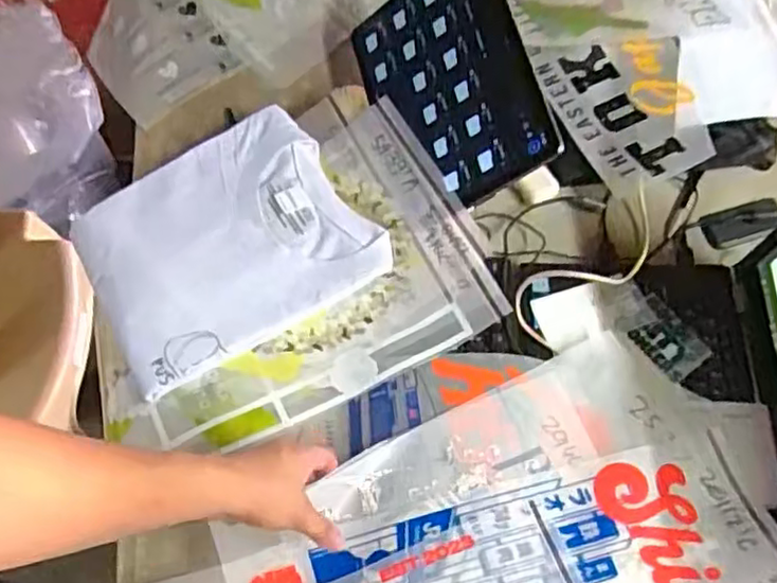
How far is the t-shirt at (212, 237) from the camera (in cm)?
68.1
